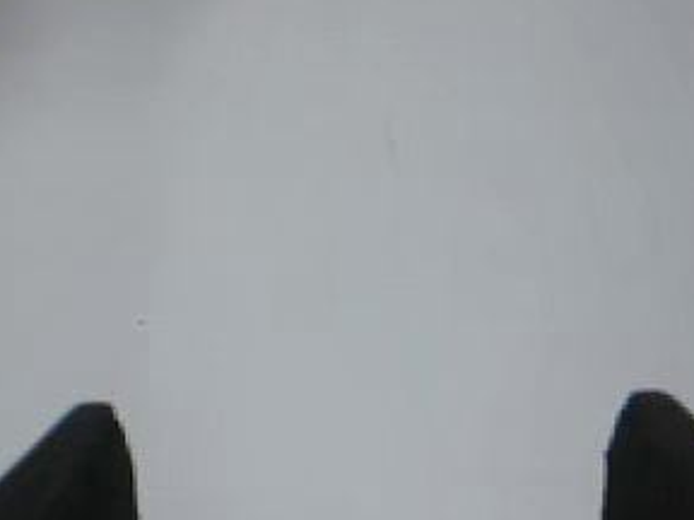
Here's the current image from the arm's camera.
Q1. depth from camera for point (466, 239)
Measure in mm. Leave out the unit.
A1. 379

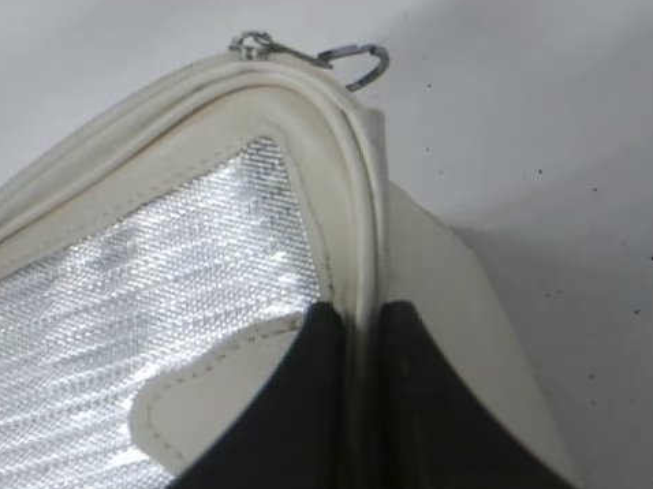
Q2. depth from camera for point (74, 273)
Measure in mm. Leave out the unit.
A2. 167

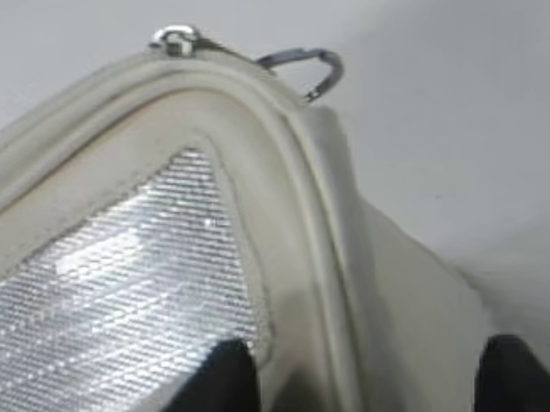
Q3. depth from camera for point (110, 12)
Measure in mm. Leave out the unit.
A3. 327

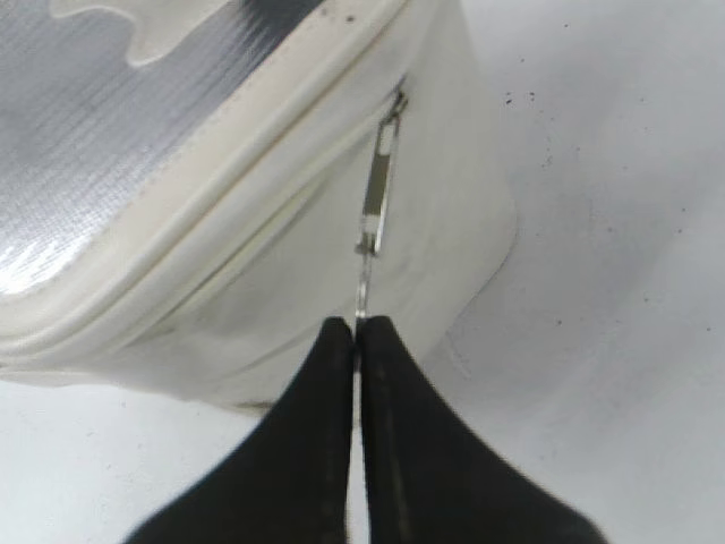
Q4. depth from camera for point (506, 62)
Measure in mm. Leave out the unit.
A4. 264

